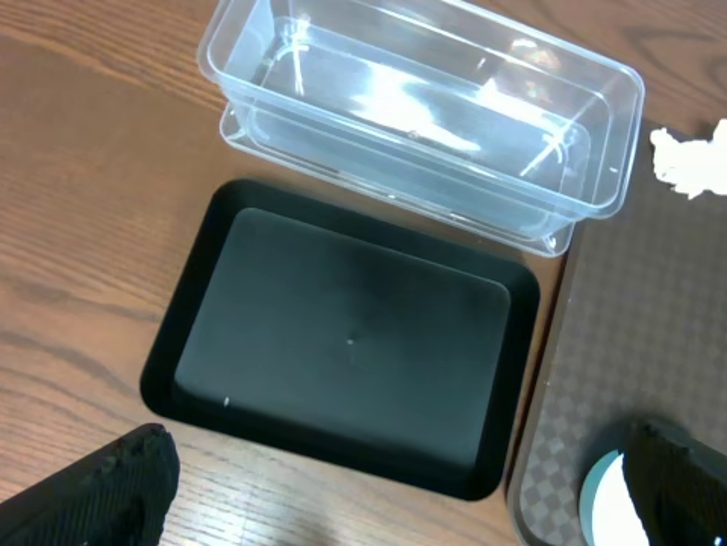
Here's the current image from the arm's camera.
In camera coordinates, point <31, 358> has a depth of 386 millimeters.
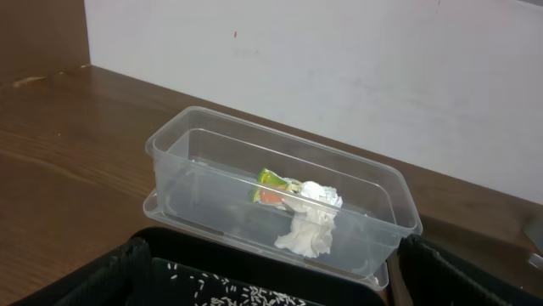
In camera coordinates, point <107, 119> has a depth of 502 millimeters.
